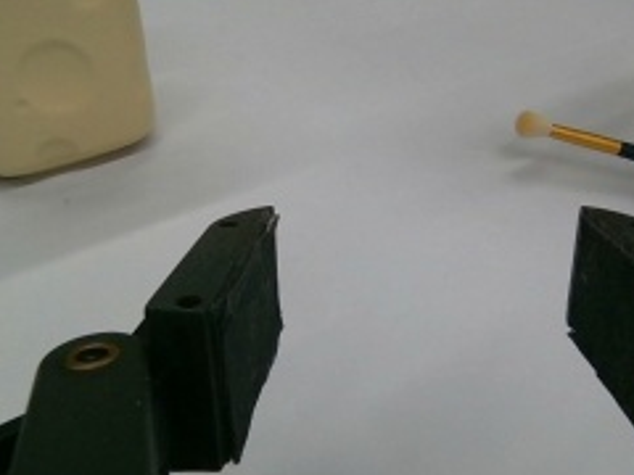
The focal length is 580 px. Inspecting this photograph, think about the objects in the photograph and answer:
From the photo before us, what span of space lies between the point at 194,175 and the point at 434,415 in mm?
152

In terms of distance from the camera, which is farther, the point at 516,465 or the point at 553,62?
the point at 553,62

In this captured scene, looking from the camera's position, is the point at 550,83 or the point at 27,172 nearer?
the point at 27,172

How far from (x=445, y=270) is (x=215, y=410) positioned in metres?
0.164

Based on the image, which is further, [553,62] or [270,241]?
[553,62]

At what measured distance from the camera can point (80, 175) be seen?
263 mm

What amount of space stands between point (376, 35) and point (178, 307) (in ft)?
1.157

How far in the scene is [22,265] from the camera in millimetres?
222

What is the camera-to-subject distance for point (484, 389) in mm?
187

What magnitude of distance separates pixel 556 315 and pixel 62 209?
201mm

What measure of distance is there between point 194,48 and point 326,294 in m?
0.212

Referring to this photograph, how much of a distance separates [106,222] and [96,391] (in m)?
0.184

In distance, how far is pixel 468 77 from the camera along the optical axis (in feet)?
1.159

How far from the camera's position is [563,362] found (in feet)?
0.641

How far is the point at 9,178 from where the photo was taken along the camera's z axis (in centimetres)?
26.0

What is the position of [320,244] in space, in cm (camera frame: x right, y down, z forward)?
(0.2, 0.3, 23.7)

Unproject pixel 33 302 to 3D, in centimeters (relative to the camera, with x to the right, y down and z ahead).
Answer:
(-9.7, 2.3, 21.0)

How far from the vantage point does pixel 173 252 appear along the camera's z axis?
9.07 inches

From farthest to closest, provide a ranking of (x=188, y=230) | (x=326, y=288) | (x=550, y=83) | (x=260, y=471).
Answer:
(x=550, y=83)
(x=188, y=230)
(x=326, y=288)
(x=260, y=471)

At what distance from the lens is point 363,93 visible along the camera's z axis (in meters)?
0.331

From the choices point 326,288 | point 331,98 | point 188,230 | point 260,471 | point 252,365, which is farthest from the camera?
point 331,98

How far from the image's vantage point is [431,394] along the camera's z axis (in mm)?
185

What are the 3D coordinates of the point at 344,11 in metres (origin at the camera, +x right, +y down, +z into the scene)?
(0.021, -0.163, 0.417)
